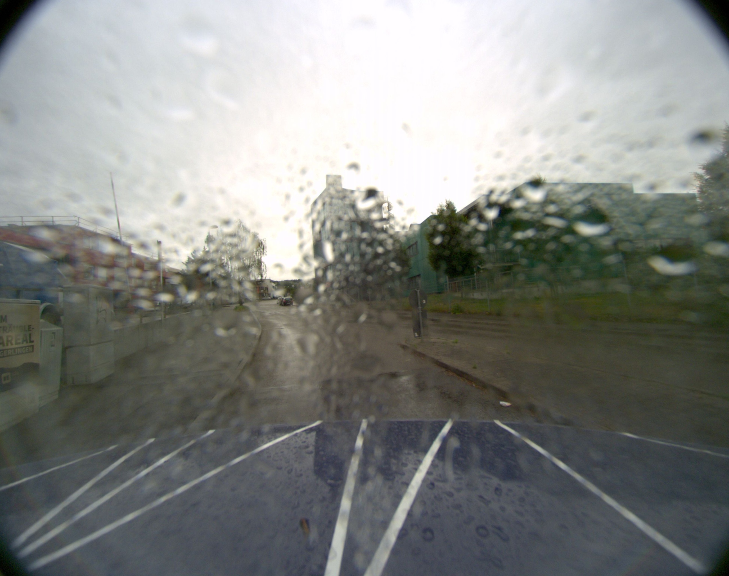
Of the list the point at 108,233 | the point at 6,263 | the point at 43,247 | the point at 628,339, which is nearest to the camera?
the point at 6,263

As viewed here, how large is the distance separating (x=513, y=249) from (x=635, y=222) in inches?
290

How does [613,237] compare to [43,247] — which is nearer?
[613,237]

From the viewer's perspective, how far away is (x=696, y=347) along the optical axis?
645 cm

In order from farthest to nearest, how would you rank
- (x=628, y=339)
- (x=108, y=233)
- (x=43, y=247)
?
1. (x=108, y=233)
2. (x=43, y=247)
3. (x=628, y=339)

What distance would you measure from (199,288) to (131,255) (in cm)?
1081

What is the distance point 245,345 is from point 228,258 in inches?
1560

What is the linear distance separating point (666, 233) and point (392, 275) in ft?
66.7

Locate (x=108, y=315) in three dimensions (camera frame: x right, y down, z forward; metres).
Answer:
(-4.78, 0.45, 4.75)

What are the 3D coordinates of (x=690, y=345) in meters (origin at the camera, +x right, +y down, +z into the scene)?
(8.41, 1.41, 6.63)

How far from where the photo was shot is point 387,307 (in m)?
22.4

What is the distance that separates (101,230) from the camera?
96.7 feet

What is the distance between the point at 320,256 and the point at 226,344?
45.0 meters

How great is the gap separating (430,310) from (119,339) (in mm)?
14188

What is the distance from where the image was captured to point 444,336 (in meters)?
8.98

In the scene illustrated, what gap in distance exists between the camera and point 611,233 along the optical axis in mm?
16967

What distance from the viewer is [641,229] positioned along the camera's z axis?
17.4 m

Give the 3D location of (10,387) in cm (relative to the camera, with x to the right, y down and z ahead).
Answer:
(-395, 107, 284)

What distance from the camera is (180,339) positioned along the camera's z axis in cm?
979

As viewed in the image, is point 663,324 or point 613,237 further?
point 613,237

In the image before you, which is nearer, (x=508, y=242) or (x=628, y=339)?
(x=628, y=339)

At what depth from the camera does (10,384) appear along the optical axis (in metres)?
2.85

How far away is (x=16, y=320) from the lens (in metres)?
2.97
